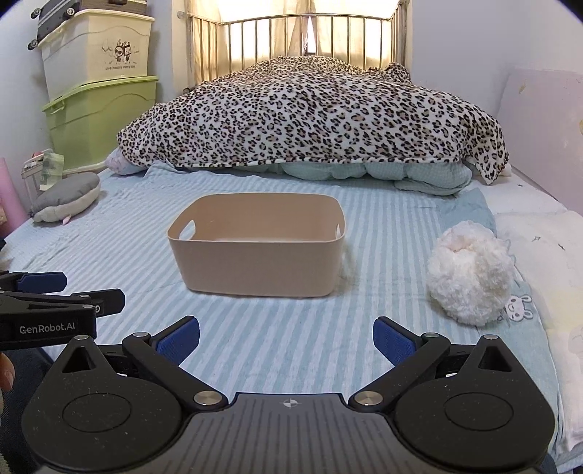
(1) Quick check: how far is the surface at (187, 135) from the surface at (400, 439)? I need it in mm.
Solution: 1109 millimetres.
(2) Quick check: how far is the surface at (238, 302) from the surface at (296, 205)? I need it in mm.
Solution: 239 millimetres.
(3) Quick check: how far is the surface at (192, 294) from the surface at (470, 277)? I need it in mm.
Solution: 475 millimetres.
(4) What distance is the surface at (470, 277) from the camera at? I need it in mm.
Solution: 369 millimetres.
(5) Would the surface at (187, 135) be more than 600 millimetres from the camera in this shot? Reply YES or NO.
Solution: YES.
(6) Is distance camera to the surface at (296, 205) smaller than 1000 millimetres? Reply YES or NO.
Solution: YES.
